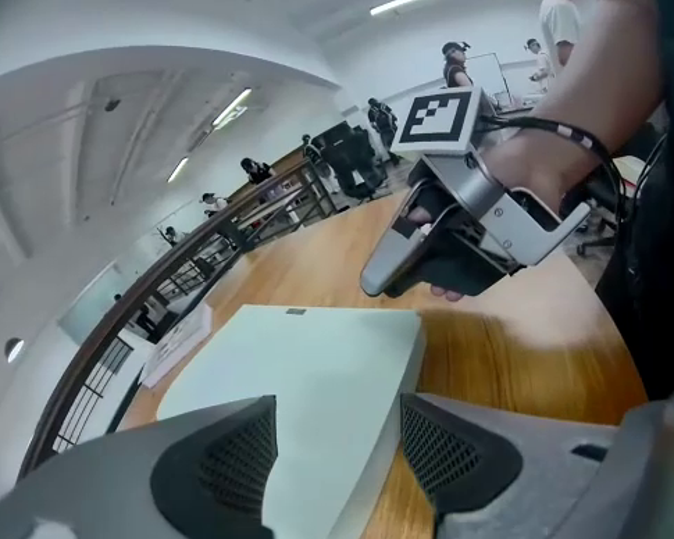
depth of the spot at pixel 524,242: 4 inches
depth of the spot at pixel 496,242: 5 inches
depth of the spot at pixel 512,163: 4 inches
depth of the spot at pixel 305,114: 183 inches
depth of the spot at pixel 295,106: 179 inches
depth of the spot at pixel 471,357: 7 inches
camera-to-spot at pixel 188,253 distance: 34 inches
